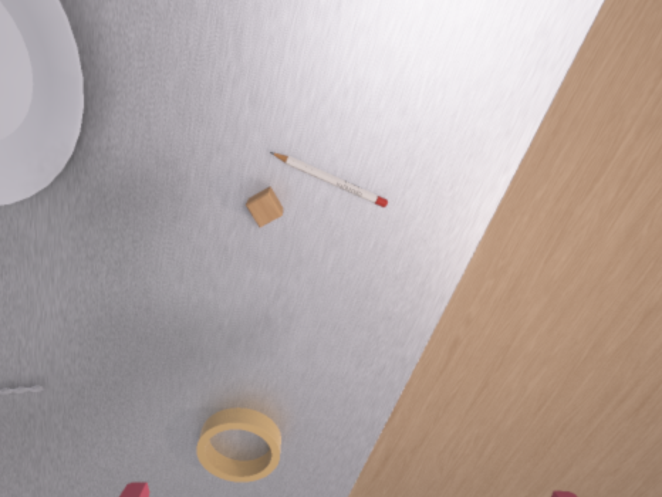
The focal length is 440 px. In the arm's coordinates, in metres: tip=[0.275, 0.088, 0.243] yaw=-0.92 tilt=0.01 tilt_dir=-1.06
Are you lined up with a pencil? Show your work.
Pencil: pixel (331, 179)
Going straight down, the gripper lands at: (321, 195)
Gap right in the image ≈ 0.008 m
Gap up in the image ≈ 0.015 m
Image right, in the arm's axes = (cos(yaw), sin(yaw)) = (cos(-0.92), sin(-0.92)) = (0.606, -0.796)
Image up, in the arm's axes = (-sin(yaw), cos(yaw)) = (0.796, 0.606)
Move = gap right × image right + gap up × image up = 0.008 × (0.606, -0.796) + 0.015 × (0.796, 0.606) = (0.017, 0.003) m
New position = tip + move = (0.275, 0.088) + (0.017, 0.003) = (0.292, 0.091) m
Length of the move = √(0.017² + 0.003²) = 0.017 m
Lined up (within 0.02 m)? 0.017 < 0.02, so yes
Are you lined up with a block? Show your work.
Block: pixel (264, 206)
Going straight down, the gripper lands at: (321, 195)
Gap right in the image ≈ -0.047 m
Gap up in the image ≈ -0.003 m
Image right, in the arm's axes = (cos(yaw), sin(yaw)) = (cos(-0.92), sin(-0.92)) = (0.606, -0.796)
Image up, in the arm's axes = (-sin(yaw), cos(yaw)) = (0.796, 0.606)
Move = gap right × image right + gap up × image up = -0.047 × (0.606, -0.796) + (-0.003) × (0.796, 0.606) = (-0.031, 0.036) m
New position = tip + move = (0.275, 0.088) + (-0.031, 0.036) = (0.244, 0.124) m
Length of the move = √((-0.031)² + 0.036²) = 0.048 m
Lined up (within 0.02 m)? 0.048 ≥ 0.02, so no
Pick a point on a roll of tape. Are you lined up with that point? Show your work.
Roll of tape: pixel (239, 466)
Going straight down, the gripper lands at: (321, 195)
Gap right in the image ≈ -0.092 m
Gap up in the image ≈ -0.326 m
Image right, in the arm's axes = (cos(yaw), sin(yaw)) = (cos(-0.92), sin(-0.92)) = (0.606, -0.796)
Image up, in the arm's axes = (-sin(yaw), cos(yaw)) = (0.796, 0.606)
Move = gap right × image right + gap up × image up = -0.092 × (0.606, -0.796) + (-0.326) × (0.796, 0.606) = (-0.315, -0.124) m
New position = tip + move = (0.275, 0.088) + (-0.315, -0.124) = (-0.040, -0.036) m
Length of the move = √((-0.315)² + (-0.124)²) = 0.339 m
Lined up (within 0.02 m)? 0.339 ≥ 0.02, so no
